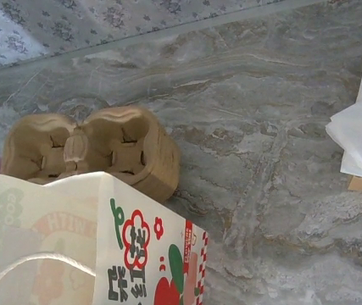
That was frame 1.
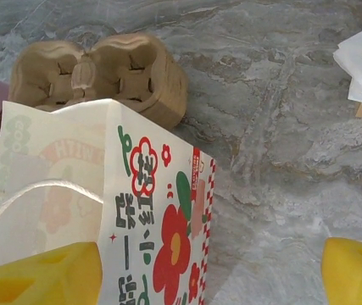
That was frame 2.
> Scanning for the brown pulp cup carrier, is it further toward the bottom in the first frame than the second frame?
yes
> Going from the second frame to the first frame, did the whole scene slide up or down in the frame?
down
